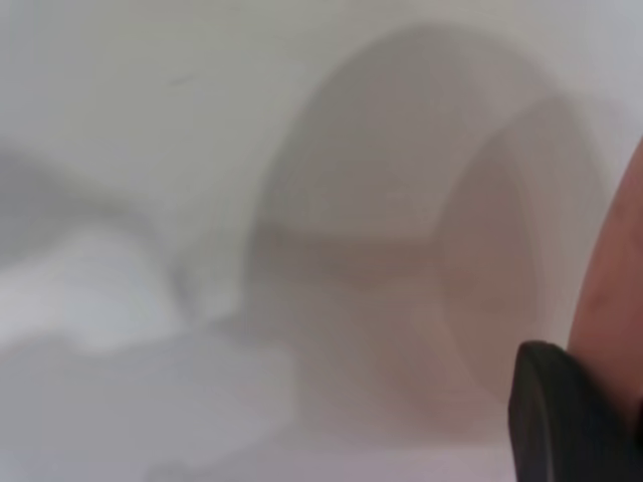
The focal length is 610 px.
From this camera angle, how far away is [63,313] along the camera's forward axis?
143 millimetres

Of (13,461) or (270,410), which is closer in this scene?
(13,461)

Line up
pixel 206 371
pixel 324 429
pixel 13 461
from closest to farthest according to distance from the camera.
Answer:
pixel 13 461 < pixel 206 371 < pixel 324 429

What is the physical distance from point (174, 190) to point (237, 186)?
19mm

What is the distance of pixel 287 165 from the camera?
181mm

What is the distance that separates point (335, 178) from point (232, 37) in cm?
5.0

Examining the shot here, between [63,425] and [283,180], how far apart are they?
86mm

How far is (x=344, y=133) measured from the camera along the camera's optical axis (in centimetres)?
19.0

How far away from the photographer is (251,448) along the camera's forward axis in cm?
17.0

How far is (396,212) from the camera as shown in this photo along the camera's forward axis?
20.2 centimetres

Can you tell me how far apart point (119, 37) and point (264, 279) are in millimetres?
73

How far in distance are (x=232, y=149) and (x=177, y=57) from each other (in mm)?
27

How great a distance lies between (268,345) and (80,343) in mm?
50

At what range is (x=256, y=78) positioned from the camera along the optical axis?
0.575ft

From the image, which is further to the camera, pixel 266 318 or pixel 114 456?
pixel 266 318

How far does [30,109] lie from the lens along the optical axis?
14.0 cm

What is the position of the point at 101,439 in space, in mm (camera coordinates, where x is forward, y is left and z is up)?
(147, 54, -45)

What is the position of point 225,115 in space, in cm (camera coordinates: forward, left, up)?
(16.9, 2.8, 3.6)

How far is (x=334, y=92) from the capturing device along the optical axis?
7.42 inches

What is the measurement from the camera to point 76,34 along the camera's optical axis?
14.6cm

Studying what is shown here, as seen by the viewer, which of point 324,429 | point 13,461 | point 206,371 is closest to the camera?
point 13,461

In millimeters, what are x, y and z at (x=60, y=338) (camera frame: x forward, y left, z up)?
(143, 61, -21)
